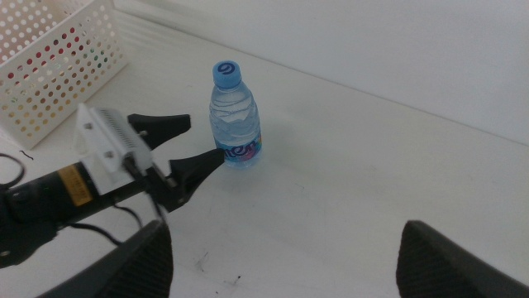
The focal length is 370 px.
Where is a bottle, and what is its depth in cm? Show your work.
Pixel: (235, 124)
Opposite edges: (209, 118), (258, 110)
Apparent span = √((258 - 209)² + (118 - 110)²) = 50 px
Actual span ≈ 6.4 cm
Depth = focal length · actual span / apparent span = 370 · 6.4 / 50 = 47.4 cm
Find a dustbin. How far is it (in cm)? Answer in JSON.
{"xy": [50, 57], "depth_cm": 53.3}
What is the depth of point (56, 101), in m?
0.577
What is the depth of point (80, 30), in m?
0.563
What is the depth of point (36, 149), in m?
0.573
